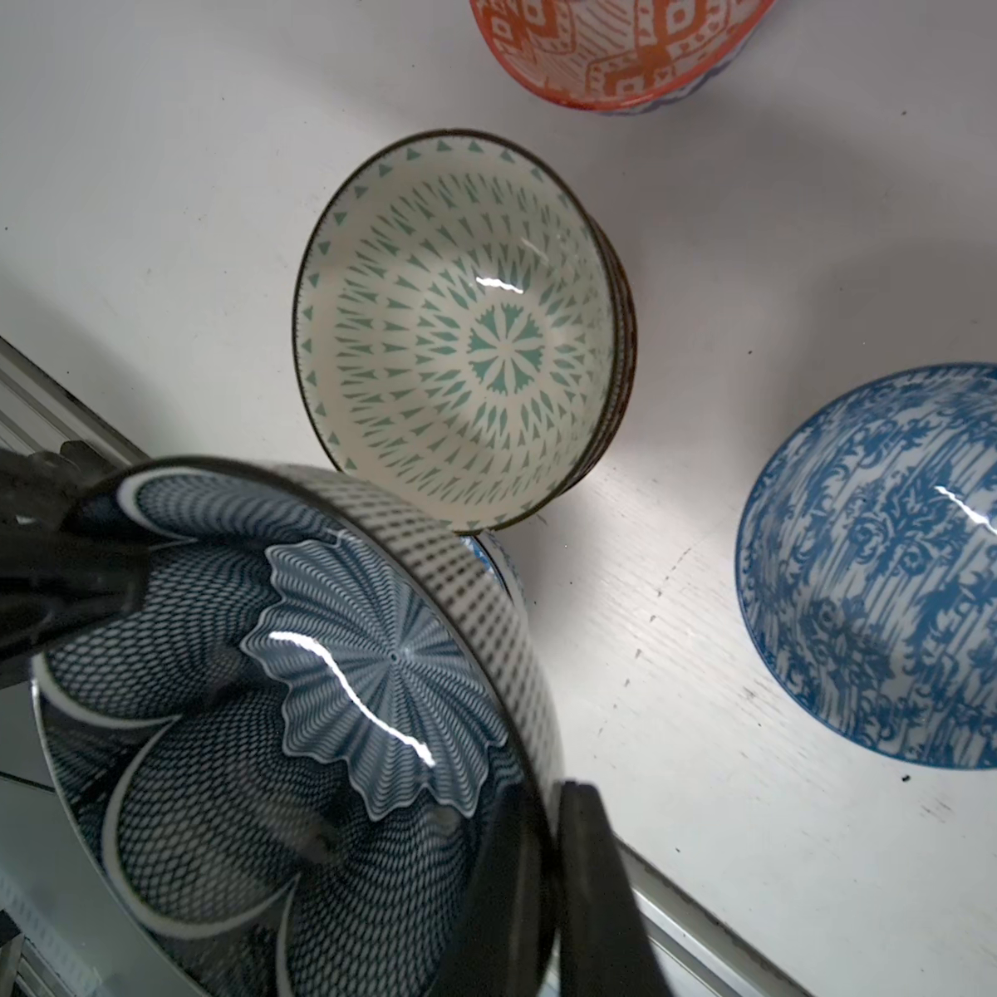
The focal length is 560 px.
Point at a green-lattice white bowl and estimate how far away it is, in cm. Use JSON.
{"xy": [464, 302], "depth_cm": 22.3}
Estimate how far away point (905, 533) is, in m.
0.211
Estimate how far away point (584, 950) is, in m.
0.061
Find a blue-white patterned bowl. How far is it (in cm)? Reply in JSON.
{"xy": [974, 548], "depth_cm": 20.2}
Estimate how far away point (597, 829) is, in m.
0.081
